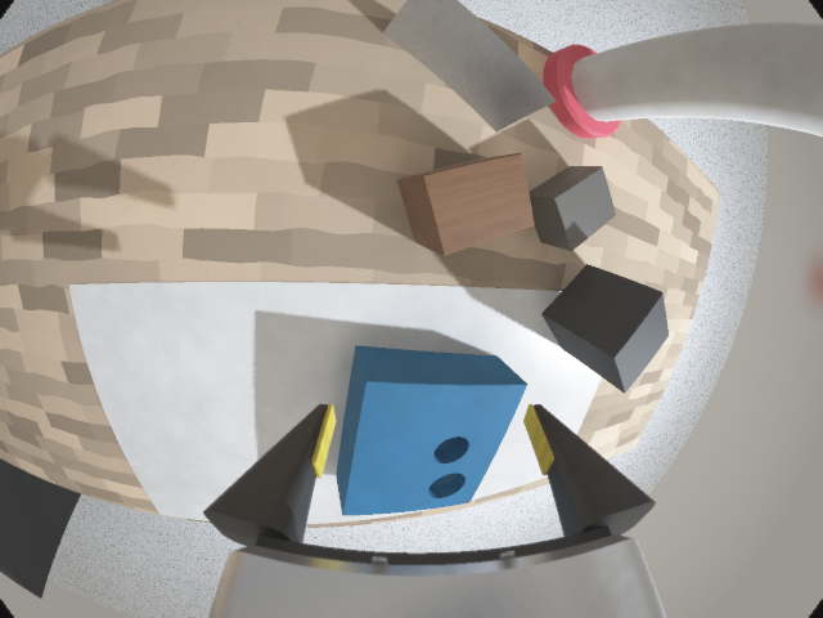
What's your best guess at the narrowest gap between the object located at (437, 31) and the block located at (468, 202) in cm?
3 centimeters

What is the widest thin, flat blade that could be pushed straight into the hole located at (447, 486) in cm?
4 centimeters

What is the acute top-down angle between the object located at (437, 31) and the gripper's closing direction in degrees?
38°

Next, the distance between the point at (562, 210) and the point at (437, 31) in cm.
15 centimeters

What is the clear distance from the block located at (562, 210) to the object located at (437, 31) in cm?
5 centimeters

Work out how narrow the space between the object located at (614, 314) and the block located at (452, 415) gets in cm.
6 centimeters

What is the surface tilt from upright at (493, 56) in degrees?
21°

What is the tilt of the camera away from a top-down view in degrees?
26°

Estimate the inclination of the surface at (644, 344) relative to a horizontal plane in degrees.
0°

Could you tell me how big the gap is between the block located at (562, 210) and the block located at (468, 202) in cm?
3 centimeters

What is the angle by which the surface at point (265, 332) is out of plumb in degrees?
90°

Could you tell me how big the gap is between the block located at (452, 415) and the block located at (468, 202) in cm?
8 centimeters

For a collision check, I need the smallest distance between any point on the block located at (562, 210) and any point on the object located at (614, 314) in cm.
5 centimeters

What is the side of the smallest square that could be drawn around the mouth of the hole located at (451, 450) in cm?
3 centimeters

